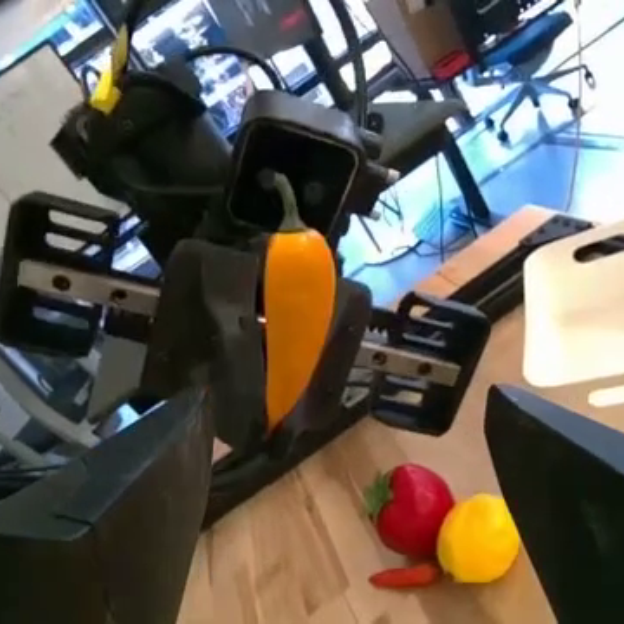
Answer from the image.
With col = 1 - int(2 * x / width), which index would the yellow fruit @ (479, 536) get, column 1 or column 0? column 0
Hand placement for shoving the red fruit @ (409, 501) away from the gripper: right or left side of it, from the camera's view? left
